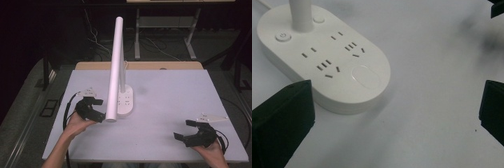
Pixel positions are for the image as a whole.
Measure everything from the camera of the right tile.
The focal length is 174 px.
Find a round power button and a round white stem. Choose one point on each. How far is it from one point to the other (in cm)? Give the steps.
Round power button: pixel (282, 37), depth ≈ 19.7 cm
Round white stem: pixel (300, 2), depth ≈ 18.0 cm
Difference in the image plane ≈ 4.3 cm
Depth difference = 19.7 - 18.0 = 1.7 cm
Total distance = √(difference in the image plane² + depth difference²) = √(4.3² + 1.7²) = 4.6 cm
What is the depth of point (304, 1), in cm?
18.1
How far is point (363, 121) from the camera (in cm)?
20.0
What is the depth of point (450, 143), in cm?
21.2
